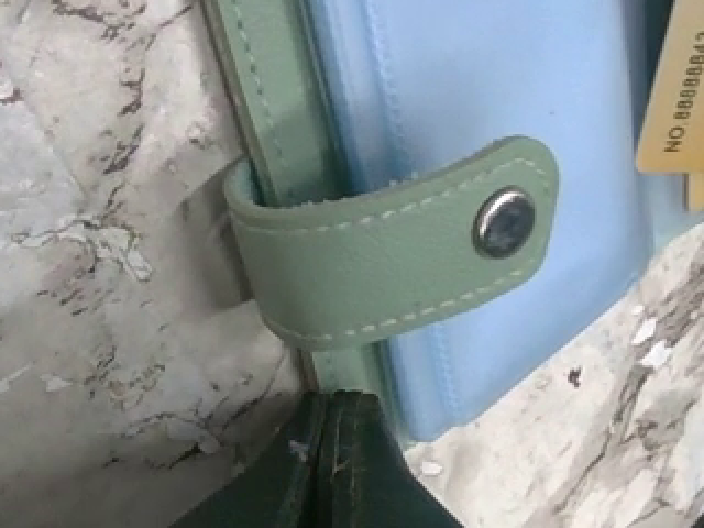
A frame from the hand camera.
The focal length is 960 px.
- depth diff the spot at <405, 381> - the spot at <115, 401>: 0.021 m.
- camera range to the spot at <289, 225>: 0.115 m.
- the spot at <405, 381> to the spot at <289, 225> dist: 0.043 m.
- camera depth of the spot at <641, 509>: 0.241 m.
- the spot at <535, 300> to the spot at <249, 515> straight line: 0.084 m.
